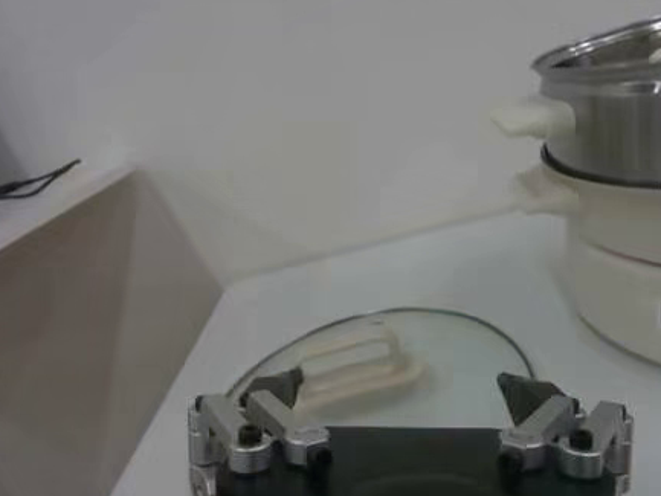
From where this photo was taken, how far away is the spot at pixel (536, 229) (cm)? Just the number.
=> 59.5
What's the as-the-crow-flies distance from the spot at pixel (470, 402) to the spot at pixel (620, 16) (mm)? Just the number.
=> 501
